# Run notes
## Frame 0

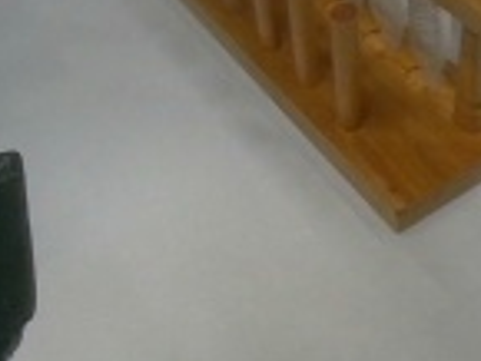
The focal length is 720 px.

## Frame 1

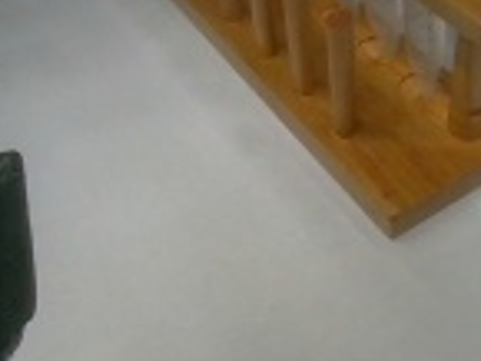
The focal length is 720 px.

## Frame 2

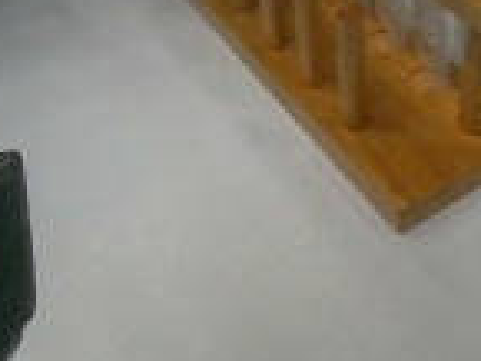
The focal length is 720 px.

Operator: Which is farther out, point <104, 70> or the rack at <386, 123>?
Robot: point <104, 70>
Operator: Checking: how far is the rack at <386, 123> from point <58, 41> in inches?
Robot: 6.9
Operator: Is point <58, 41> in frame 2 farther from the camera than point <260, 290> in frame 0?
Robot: yes
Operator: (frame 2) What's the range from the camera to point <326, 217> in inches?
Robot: 10.8
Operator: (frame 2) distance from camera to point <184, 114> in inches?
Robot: 12.6
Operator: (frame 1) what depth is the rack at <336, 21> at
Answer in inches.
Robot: 9.6
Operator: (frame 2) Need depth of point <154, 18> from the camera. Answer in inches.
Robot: 14.4
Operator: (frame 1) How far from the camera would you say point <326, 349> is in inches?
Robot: 9.6
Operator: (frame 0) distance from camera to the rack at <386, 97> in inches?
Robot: 11.4
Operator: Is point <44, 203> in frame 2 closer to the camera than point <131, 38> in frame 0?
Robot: yes
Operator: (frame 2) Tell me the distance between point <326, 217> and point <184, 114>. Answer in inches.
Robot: 3.3
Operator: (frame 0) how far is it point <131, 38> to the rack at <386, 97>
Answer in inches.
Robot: 5.4
